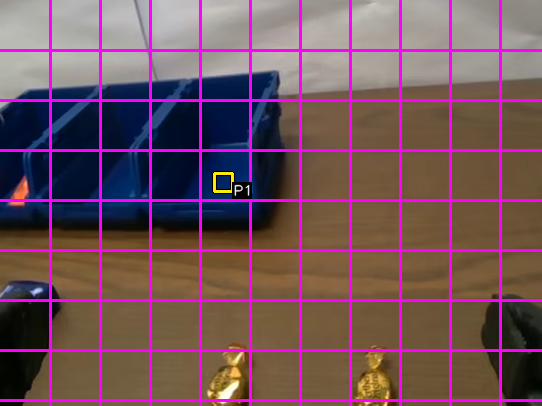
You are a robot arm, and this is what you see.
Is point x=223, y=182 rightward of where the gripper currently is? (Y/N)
N

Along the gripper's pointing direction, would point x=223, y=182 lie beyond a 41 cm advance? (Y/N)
N

